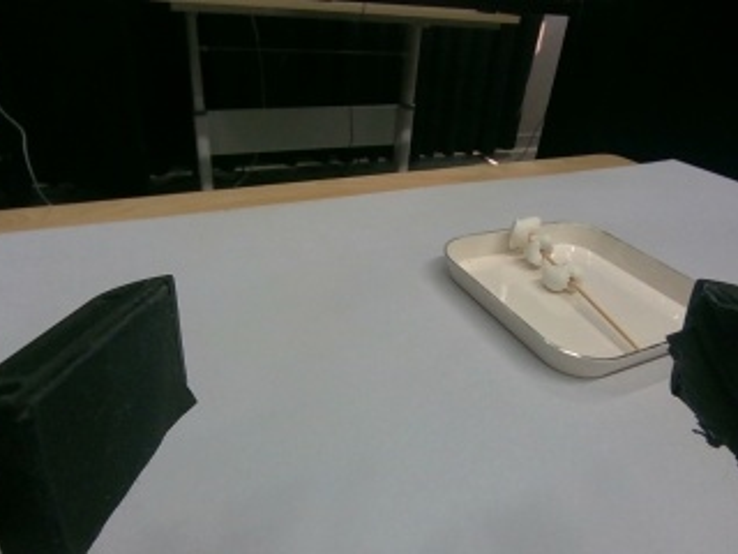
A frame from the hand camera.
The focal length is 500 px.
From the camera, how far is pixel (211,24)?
From the lens, pixel (211,24) is about 157.7 cm away.
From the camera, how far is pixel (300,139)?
From the lens, pixel (300,139) is about 184.8 cm away.
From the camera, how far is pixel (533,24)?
From the lens, pixel (533,24) is about 238.2 cm away.
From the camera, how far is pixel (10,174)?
From the lens, pixel (10,174) is about 152.2 cm away.
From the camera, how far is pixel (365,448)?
From the lens, pixel (365,448) is about 22.1 cm away.
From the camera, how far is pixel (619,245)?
From the lens, pixel (619,245) is about 38.3 cm away.
